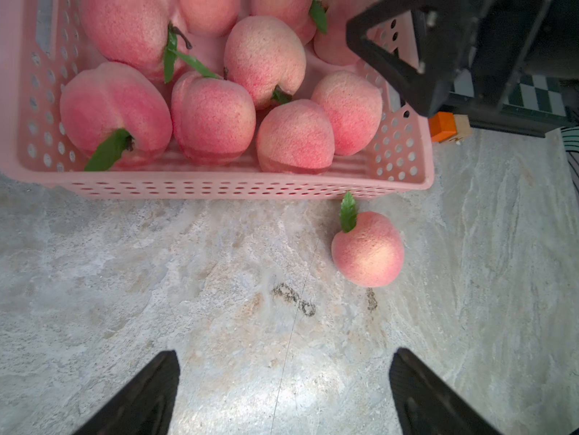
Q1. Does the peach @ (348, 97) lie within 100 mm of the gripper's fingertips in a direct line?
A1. No.

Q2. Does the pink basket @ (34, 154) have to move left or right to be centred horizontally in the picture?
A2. Right.

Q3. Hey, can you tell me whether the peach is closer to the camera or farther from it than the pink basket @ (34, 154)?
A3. Farther.

